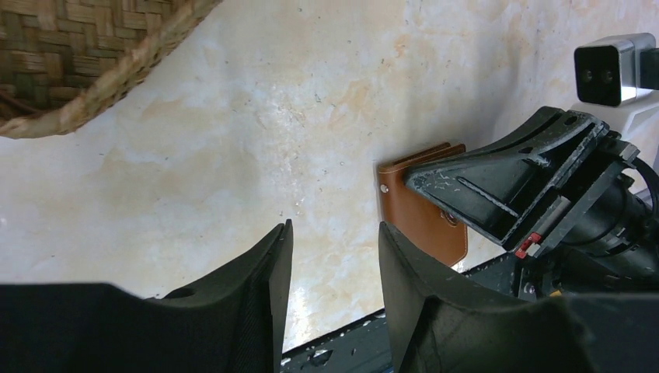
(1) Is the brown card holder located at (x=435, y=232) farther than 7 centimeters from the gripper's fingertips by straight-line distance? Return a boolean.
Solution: true
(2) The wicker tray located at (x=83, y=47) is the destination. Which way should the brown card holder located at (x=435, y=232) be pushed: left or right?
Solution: left
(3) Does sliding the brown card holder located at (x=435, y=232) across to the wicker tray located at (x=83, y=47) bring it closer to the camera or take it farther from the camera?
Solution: closer
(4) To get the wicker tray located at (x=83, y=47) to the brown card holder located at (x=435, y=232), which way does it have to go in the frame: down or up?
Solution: down
